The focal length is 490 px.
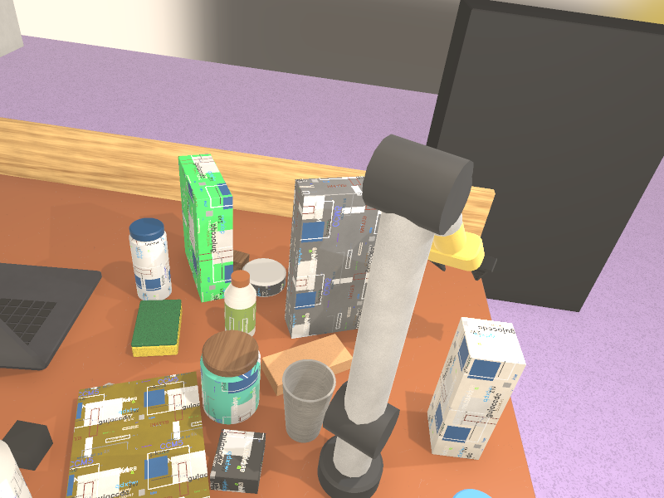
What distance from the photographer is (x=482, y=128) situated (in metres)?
1.813

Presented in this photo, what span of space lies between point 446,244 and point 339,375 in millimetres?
282

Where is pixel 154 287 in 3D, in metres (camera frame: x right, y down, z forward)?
(-0.313, 0.068, 0.860)

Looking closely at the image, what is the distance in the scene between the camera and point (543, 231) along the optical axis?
2.032 m

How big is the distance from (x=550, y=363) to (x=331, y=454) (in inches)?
63.06

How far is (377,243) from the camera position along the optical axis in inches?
17.27

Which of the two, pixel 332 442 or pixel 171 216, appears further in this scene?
pixel 171 216

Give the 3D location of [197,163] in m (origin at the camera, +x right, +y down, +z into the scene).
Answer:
(-0.241, -0.153, 0.876)

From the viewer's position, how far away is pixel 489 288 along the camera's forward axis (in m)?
2.226

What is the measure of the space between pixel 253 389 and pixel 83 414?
22.8 cm

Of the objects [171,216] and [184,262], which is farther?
[171,216]

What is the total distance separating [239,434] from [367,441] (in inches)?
7.65

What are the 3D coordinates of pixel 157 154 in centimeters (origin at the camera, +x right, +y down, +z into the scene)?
(-40.0, -21.6, 111.7)

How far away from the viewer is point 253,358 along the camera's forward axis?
654 millimetres

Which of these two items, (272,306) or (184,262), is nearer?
(272,306)

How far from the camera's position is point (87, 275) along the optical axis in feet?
2.978

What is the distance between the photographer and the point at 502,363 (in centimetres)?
58.4

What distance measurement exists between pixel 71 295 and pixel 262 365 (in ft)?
1.224

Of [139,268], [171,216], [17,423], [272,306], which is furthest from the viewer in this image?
[171,216]

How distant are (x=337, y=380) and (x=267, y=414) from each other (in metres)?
0.127

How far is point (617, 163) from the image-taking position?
1838 mm

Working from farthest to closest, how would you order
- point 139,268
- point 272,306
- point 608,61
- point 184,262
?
point 608,61, point 184,262, point 272,306, point 139,268

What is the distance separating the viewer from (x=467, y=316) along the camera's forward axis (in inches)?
37.41
